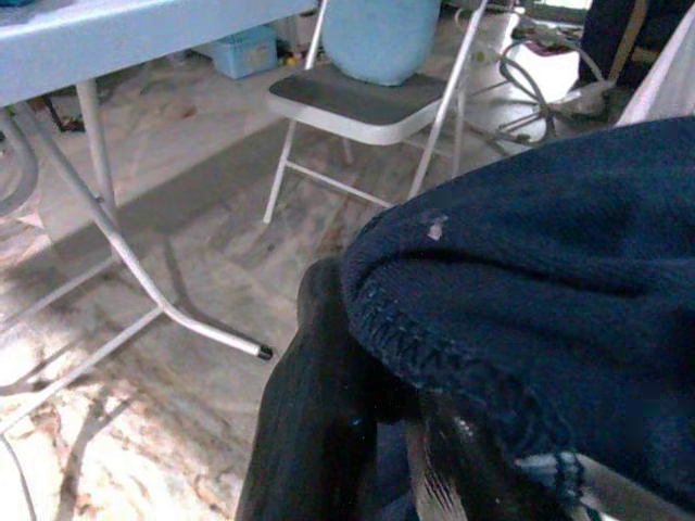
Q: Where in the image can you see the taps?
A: no taps visible
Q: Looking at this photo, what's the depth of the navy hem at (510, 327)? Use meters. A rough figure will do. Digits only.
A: 0.06
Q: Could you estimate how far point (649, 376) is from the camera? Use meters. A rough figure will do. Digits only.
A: 0.06
